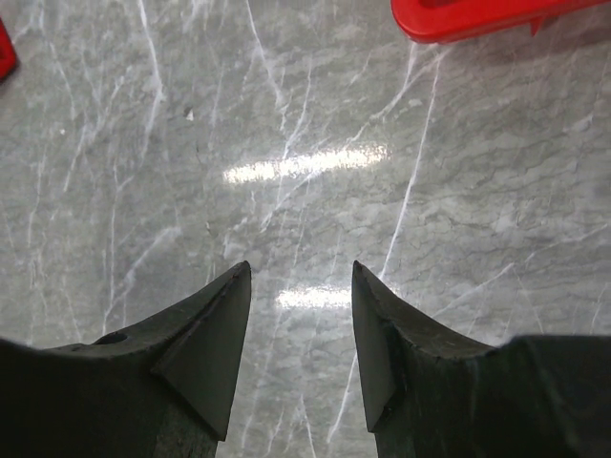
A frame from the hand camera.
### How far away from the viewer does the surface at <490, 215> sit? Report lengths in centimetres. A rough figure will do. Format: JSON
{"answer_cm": 26}

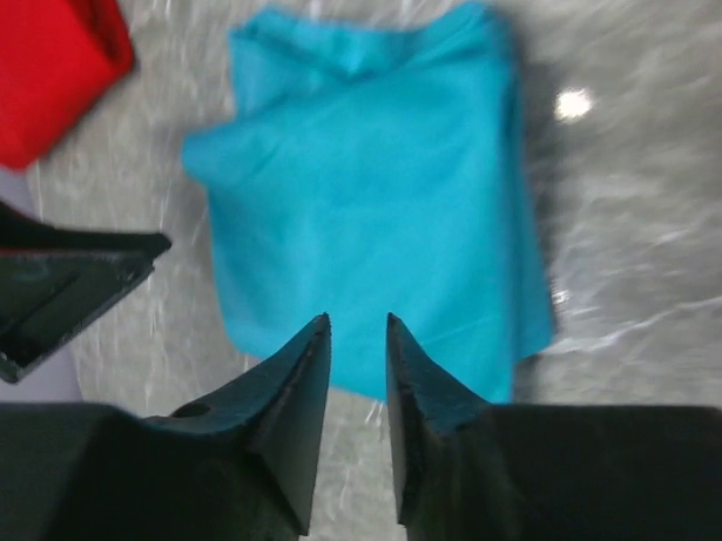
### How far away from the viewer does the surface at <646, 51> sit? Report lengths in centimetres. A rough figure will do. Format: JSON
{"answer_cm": 19}

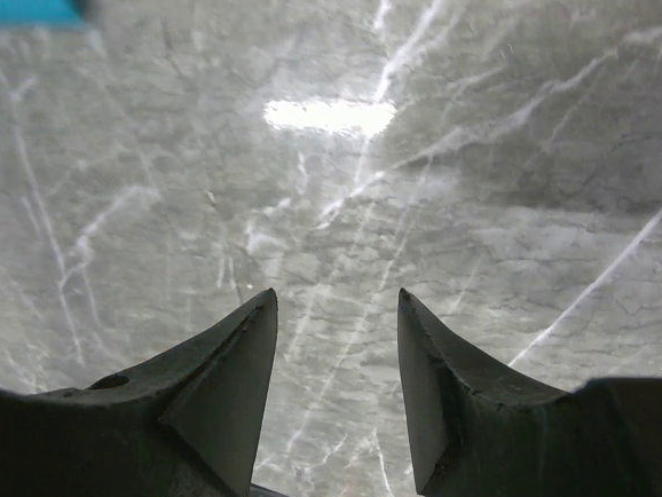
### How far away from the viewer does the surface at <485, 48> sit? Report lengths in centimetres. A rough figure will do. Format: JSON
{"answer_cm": 14}

